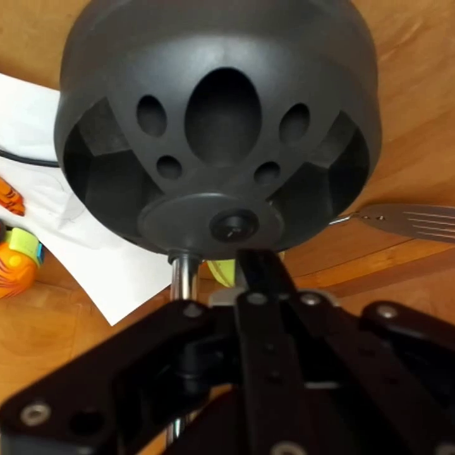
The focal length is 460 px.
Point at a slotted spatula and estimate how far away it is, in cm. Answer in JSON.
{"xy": [427, 224], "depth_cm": 35.0}
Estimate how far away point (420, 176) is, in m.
0.321
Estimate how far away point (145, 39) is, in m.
0.177
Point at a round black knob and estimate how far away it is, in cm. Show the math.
Pixel: (234, 225)
Opposite edges: (211, 232), (258, 222)
Size in pixels = √((258 − 211)² + (232 − 222)²) = 48 px
Actual size ≈ 2.2 cm
Depth = focal length × actual size ÷ size in pixels = 460 × 2.2 ÷ 48 = 21.1 cm
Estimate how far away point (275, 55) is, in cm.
16.9
